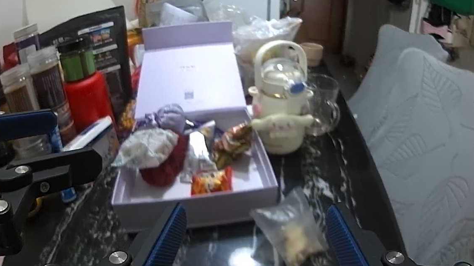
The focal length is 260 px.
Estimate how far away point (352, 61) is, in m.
3.437
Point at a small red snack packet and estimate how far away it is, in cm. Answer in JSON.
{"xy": [210, 182], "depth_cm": 36.3}
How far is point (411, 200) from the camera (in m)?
0.433
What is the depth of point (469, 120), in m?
0.361
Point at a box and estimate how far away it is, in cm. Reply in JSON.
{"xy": [191, 69], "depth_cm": 54.8}
